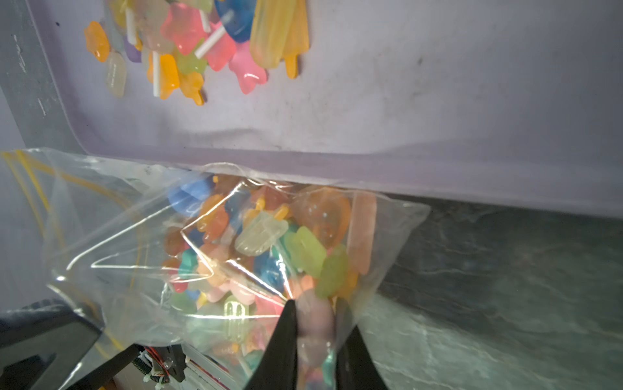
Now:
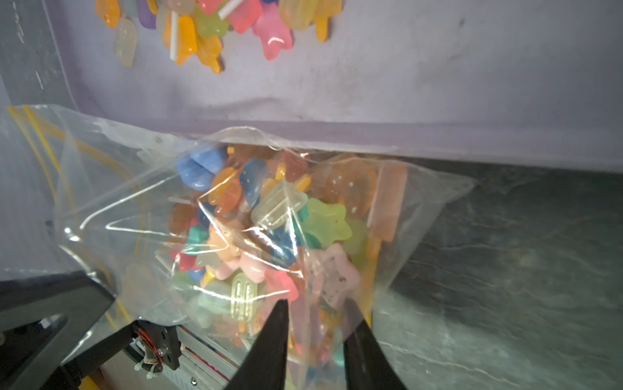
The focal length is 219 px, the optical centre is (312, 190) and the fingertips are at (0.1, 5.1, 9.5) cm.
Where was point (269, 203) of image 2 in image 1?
[250, 233]
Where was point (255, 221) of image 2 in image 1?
[238, 250]
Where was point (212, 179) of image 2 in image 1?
[200, 206]
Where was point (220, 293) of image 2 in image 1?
[213, 314]
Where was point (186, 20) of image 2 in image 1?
[167, 58]
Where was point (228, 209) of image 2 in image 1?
[216, 235]
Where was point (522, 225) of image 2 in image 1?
[492, 252]
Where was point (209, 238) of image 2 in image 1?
[198, 265]
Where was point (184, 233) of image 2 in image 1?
[176, 260]
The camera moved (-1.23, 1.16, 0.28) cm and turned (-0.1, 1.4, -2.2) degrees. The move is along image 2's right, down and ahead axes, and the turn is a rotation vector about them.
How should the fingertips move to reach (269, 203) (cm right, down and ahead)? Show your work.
In image 1: (250, 233)
Lens distortion: small, but non-square pixels can throw off triangulation
Estimated depth ≈ 9.1 cm
Right of the camera = (x - centre x) · depth / focal length = (269 - 312) · 9.1 / 219 = -1.8 cm
Down from the camera = (y - centre y) · depth / focal length = (203 - 190) · 9.1 / 219 = 0.5 cm
Offset = (right, down, depth) - fingertips = (-1.8, 0.5, 9.1) - (0.1, 5.1, 9.5) = (-1.9, -4.6, -0.4) cm
If I closed now, would that point be between the fingertips? no
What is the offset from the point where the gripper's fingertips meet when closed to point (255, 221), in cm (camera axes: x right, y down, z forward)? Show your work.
In image 1: (238, 250)
Lens distortion: small
With the camera's turn undone = (238, 250) rotated by (0.1, -1.4, 2.2) degrees = (230, 247)
Parallax in y = 247 - 221 = 26 px
Pixels from centre = 247 - 190 = 57 px
Depth = (focal length · move down - pixels from centre · move ahead) / parallax = (219 · 1.16 - 57 · 0.28) / 26 = (254.04 - 15.96) / 26 = 238.08 / 26 = 9.2 cm
Right of the camera = (x - centre x) · depth / focal length = (255 - 312) · 9.2 / 219 = -2.4 cm
Down from the camera = (y - centre y) · depth / focal length = (221 - 190) · 9.2 / 219 = 1.3 cm
Offset = (right, down, depth) - fingertips = (-2.4, 1.3, 9.2) - (0.1, 5.1, 9.5) = (-2.5, -3.8, -0.3) cm
If I closed now, would that point be between the fingertips? no
